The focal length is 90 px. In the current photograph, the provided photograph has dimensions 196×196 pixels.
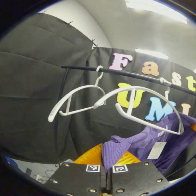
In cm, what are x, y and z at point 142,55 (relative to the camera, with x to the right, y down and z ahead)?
(63.2, -71.5, 98.4)

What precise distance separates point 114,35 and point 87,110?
2.803 metres

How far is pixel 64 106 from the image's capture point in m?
0.900

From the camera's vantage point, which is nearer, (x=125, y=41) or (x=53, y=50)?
(x=53, y=50)

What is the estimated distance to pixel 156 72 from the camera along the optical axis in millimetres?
893

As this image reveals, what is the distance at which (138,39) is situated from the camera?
6.274 feet

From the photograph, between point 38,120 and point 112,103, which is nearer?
point 38,120

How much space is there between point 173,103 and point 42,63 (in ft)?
4.838

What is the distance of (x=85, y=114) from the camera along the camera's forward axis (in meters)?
0.979

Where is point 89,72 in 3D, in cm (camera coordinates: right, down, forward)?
(-11.8, -37.5, 107.0)

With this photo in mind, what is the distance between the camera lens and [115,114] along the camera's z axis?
909 millimetres

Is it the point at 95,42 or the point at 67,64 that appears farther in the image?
the point at 95,42

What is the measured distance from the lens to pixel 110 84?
102.4cm

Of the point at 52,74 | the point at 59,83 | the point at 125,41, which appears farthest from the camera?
the point at 125,41

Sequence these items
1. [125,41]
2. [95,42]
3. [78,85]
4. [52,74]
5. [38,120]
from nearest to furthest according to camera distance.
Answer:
[38,120], [52,74], [78,85], [95,42], [125,41]

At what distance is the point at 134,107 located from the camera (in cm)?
89.8

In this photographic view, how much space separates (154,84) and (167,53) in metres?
2.529

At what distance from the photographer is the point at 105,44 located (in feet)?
7.402

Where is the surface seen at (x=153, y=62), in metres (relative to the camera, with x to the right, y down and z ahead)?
(0.750, -0.572, 0.925)

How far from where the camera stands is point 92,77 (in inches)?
41.61

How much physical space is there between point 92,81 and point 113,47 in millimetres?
2887

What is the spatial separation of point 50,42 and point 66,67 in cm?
59.9

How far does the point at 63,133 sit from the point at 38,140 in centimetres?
34.5
